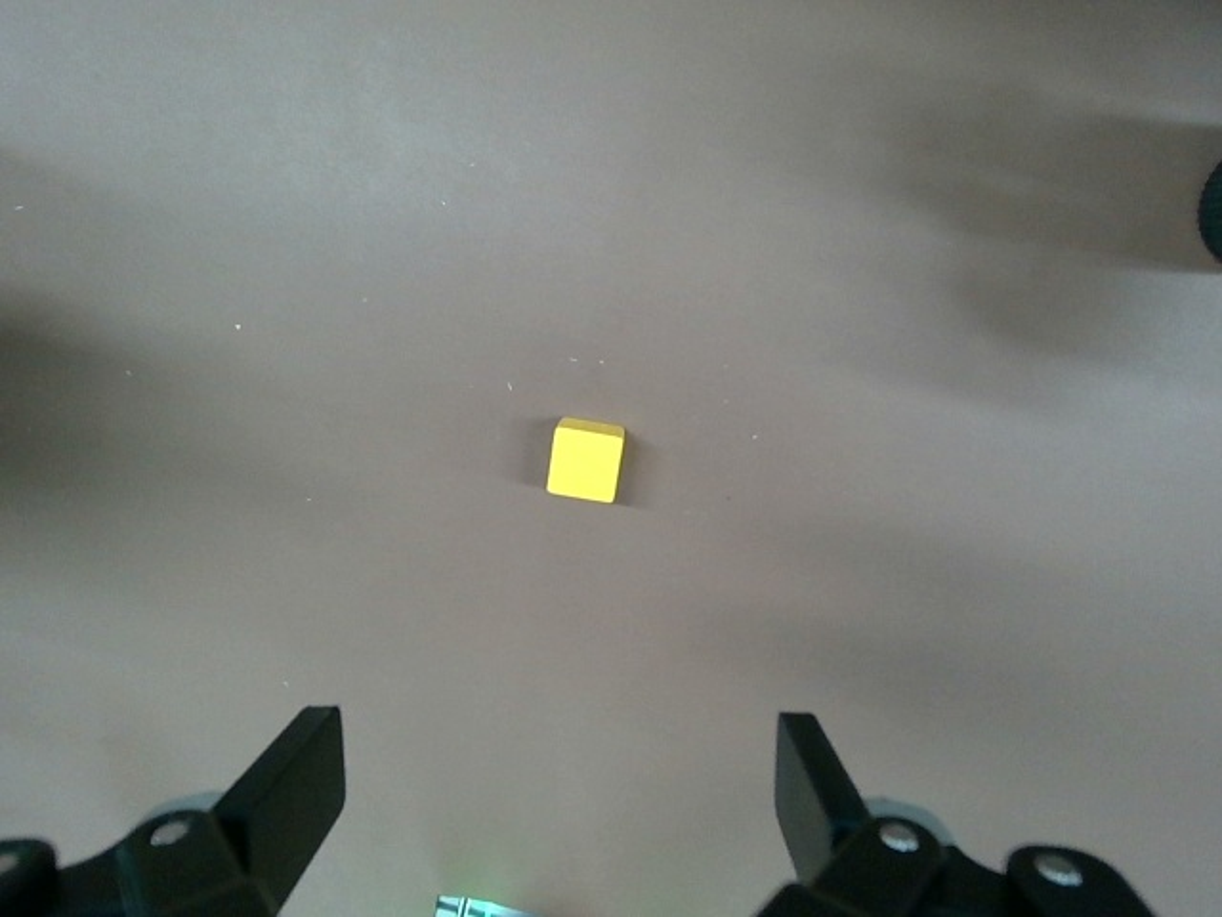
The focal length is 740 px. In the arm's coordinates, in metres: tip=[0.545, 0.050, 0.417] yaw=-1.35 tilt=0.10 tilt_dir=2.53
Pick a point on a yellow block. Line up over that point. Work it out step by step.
Yellow block: at (587, 447)
Where the gripper would land: (635, 438)
Gap right in the image ≈ -0.034 m
Gap up in the image ≈ -0.001 m
Image right, in the arm's axes = (cos(yaw), sin(yaw)) = (cos(-1.35), sin(-1.35)) = (0.219, -0.976)
Image up, in the arm's axes = (-sin(yaw), cos(yaw)) = (0.976, 0.219)
Move = gap right * image right + gap up * image up = -0.034 * (0.219, -0.976) + (-0.001) * (0.976, 0.219) = (-0.008, 0.033) m
Target = tip + move = (0.545, 0.050) + (-0.008, 0.033) = (0.537, 0.083) m
Length of the move = sqrt((-0.008)^2 + 0.033^2) = 0.034 m
Lined up before the move (within 0.02 m)? 0.034 >= 0.02, so no
